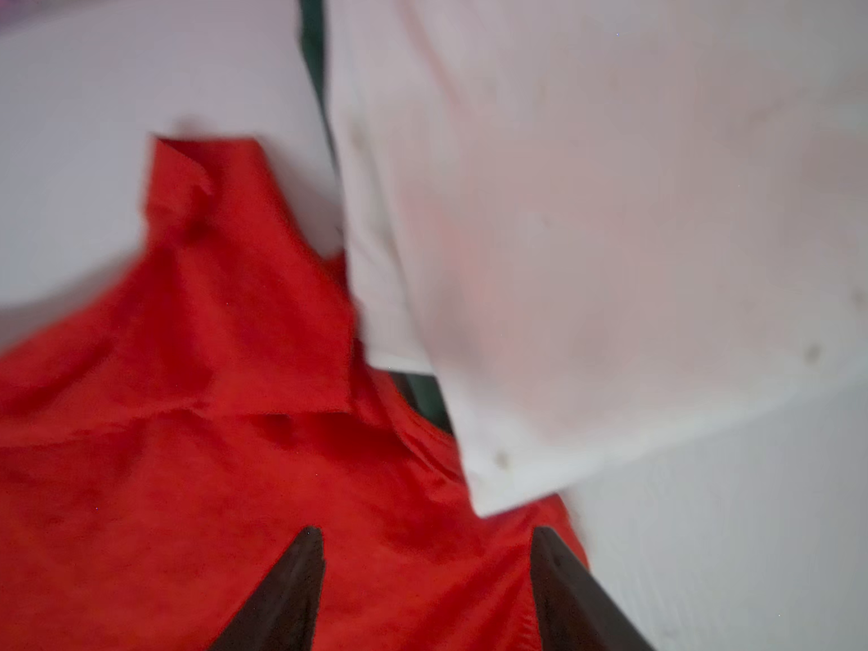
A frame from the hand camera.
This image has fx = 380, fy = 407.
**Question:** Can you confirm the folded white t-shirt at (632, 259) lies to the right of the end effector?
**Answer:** yes

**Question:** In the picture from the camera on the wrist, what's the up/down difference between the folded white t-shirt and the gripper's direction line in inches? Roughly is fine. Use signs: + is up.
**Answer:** 2

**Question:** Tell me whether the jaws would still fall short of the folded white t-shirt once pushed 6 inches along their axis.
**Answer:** no

